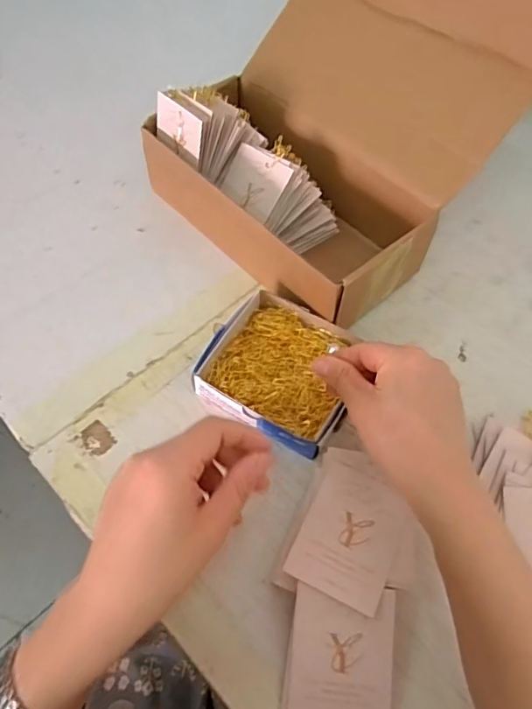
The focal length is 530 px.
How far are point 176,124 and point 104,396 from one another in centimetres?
24.3

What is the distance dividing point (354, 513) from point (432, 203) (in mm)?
257

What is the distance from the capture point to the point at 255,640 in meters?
0.330

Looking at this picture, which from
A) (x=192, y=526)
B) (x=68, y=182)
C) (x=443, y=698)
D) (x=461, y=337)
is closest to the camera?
(x=192, y=526)

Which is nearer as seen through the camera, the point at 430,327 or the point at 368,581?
the point at 368,581

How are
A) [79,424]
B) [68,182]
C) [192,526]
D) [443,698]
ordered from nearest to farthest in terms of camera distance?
[192,526] → [443,698] → [79,424] → [68,182]

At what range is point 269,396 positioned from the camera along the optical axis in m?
0.408

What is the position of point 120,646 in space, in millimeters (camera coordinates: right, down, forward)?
(-71, 142, 256)

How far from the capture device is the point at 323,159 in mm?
495

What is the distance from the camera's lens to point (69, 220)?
0.509 m

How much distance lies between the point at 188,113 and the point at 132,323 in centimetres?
18.5

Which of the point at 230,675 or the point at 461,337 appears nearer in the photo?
the point at 230,675

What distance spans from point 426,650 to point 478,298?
0.298 metres

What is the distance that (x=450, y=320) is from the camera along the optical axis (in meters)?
0.469

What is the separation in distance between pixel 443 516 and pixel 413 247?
0.752 feet

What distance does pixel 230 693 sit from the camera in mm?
317

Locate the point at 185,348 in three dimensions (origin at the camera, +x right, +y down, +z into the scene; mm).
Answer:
(-68, -5, 441)

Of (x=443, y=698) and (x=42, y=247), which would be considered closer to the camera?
(x=443, y=698)

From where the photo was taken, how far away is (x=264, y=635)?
1.086 feet

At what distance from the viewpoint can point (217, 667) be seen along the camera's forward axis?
0.323 m

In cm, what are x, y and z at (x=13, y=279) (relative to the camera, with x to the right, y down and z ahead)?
(-22.5, -6.7, 47.1)

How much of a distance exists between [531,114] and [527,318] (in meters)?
0.317

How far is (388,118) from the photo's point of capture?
0.458 meters
